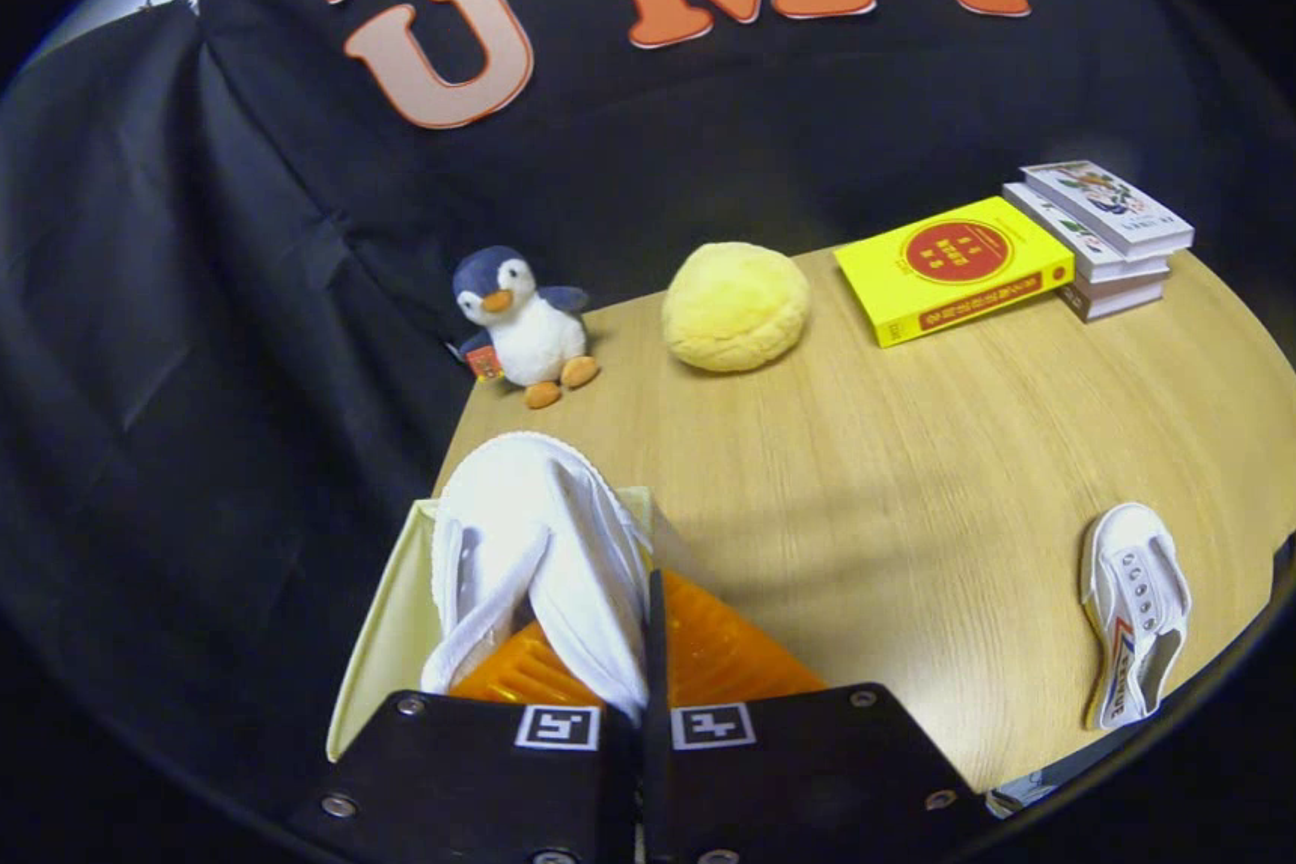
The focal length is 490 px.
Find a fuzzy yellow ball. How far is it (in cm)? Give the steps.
Pixel: (733, 306)
Endpoints: (661, 308), (810, 308)
Apparent size = 810 − 661 = 149 px
Actual size ≈ 15.7 cm
Distance = focal length × actual size / apparent size = 490 × 15.7 / 149 = 51.6 cm
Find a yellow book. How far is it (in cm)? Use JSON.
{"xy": [953, 267], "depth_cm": 45.2}
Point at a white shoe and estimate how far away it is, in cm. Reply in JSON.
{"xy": [538, 551], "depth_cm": 12.0}
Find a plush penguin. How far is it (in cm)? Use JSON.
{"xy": [526, 324], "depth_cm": 57.5}
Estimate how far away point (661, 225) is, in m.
0.73
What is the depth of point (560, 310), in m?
0.59
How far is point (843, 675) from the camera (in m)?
0.27
